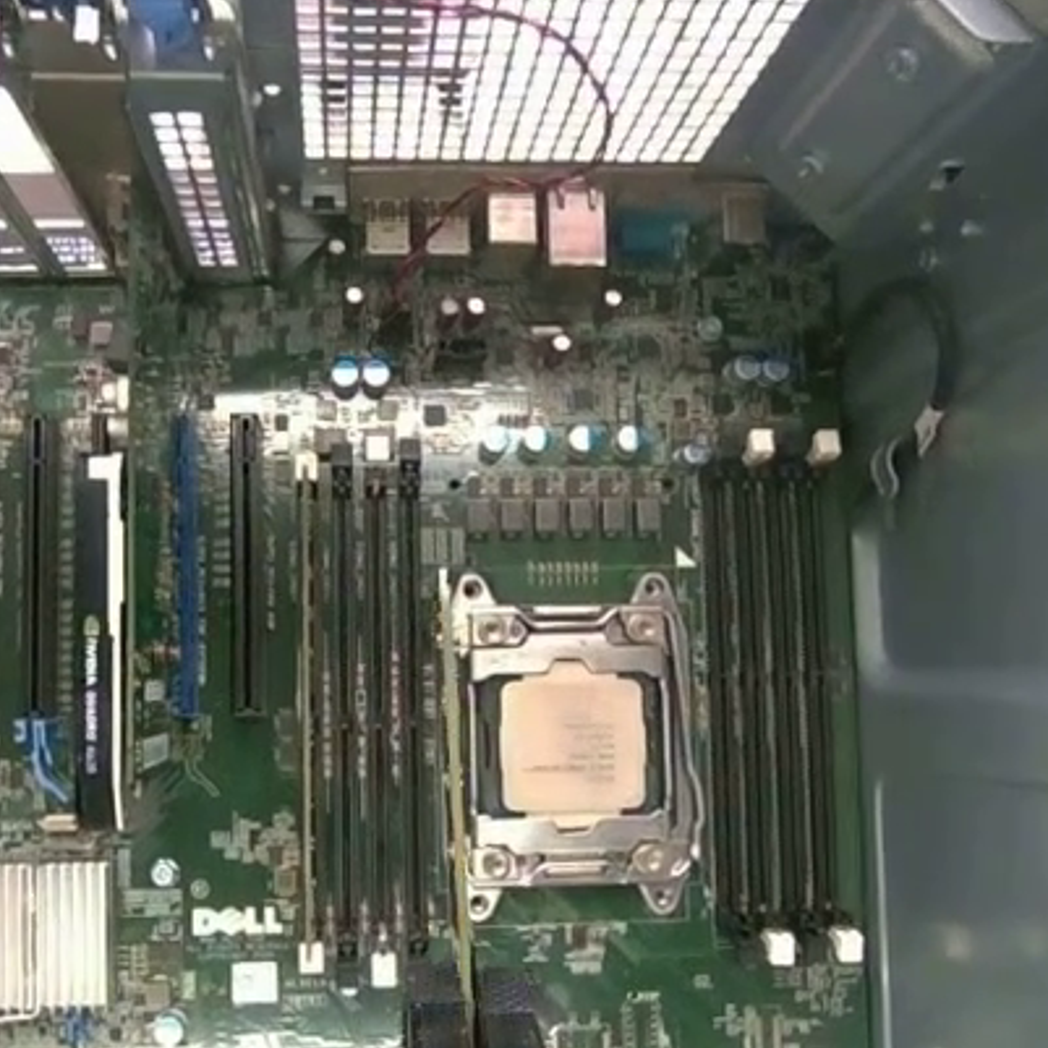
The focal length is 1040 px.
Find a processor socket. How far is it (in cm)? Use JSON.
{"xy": [573, 691], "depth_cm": 30.9}
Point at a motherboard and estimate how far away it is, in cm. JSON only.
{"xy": [330, 633], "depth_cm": 31.2}
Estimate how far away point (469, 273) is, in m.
0.321
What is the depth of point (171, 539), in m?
0.283
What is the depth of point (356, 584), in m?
0.313
